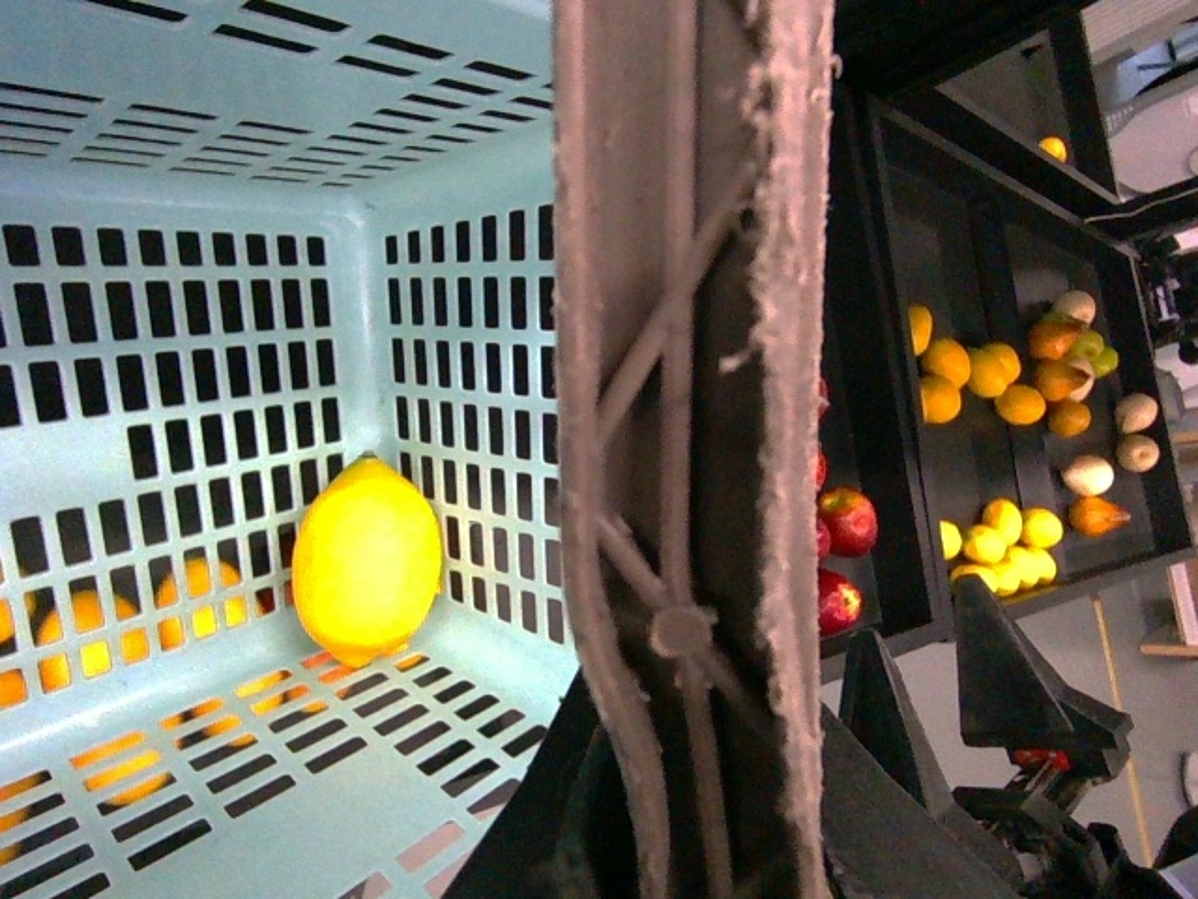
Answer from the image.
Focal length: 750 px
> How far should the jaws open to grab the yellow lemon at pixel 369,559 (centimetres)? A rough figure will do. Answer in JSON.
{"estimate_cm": 7}
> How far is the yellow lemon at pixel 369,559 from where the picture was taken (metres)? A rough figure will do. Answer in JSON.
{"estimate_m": 0.32}
